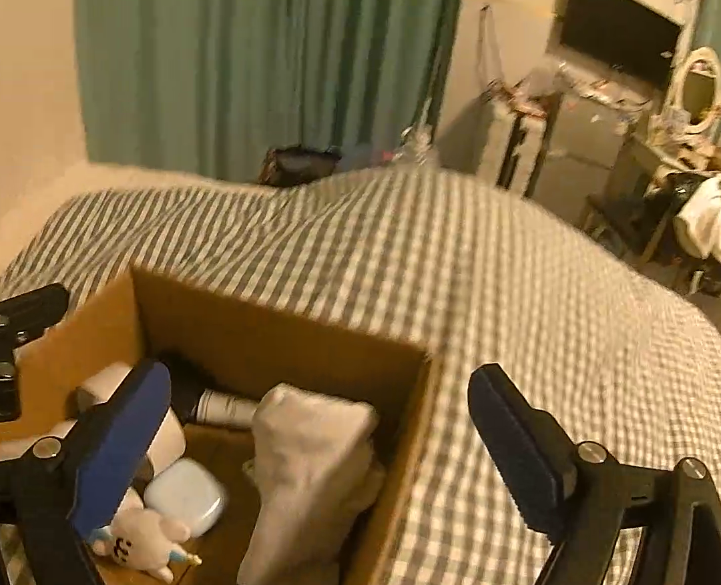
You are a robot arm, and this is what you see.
Input: Check: the dark tube near column 225, row 407 nearer than 20 cm to camera? True or false?
Output: false
Input: What is the depth value of the grey-and-white checked bedspread near column 522, row 284? No need to be exact.
Output: 46 cm
Input: What's the range from the camera to the pale blue case near column 186, row 497? No need to be exact.
Output: 21 cm
Input: how far away is the TV near column 619, row 31 from the camera in this shot
No need to be exact.
Output: 154 cm
Input: Between the folded white sock near column 312, row 477 and the spot at column 160, row 77, how much farther out is the latter? No need to be exact.
Output: 86 cm
